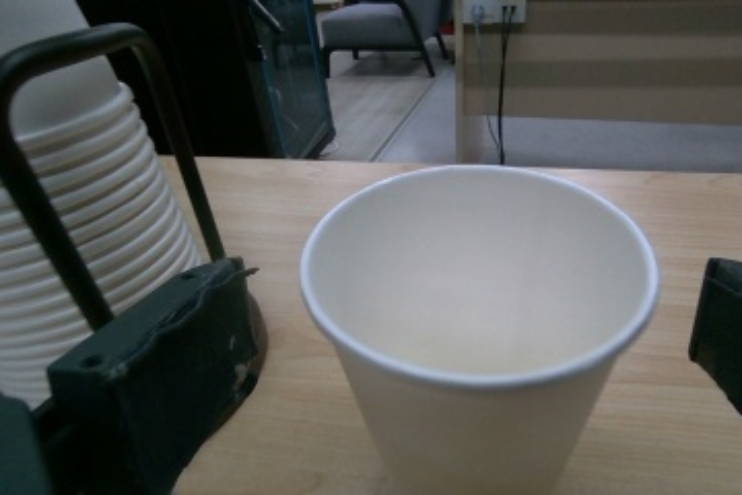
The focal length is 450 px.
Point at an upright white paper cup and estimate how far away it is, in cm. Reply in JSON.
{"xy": [479, 308], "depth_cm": 14.5}
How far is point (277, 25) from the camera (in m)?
1.42
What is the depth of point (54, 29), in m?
0.12
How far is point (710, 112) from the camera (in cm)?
125.3
